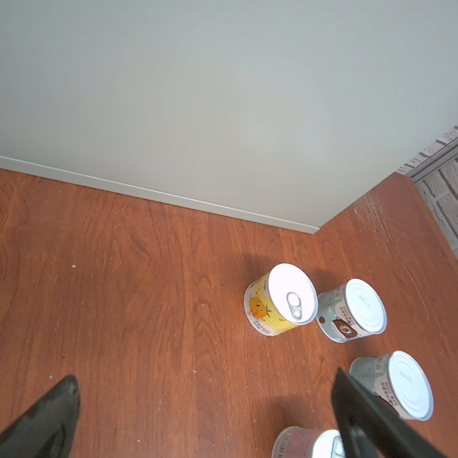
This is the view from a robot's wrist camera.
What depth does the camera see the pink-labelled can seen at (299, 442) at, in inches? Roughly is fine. 11 inches
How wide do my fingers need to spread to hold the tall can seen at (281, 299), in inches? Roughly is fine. 4 inches
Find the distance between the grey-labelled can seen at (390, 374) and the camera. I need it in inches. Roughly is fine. 13 inches
